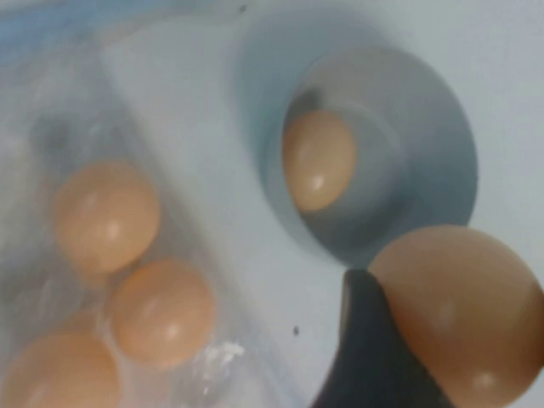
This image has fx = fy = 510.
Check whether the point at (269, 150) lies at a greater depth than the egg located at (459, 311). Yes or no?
Yes.

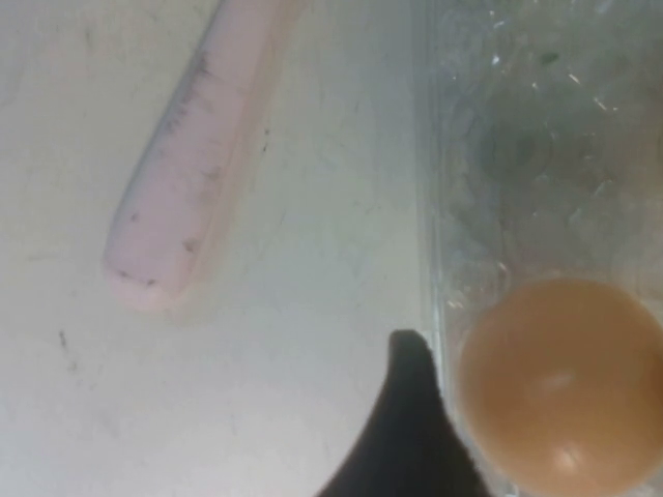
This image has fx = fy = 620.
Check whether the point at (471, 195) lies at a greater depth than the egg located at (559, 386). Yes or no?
Yes.

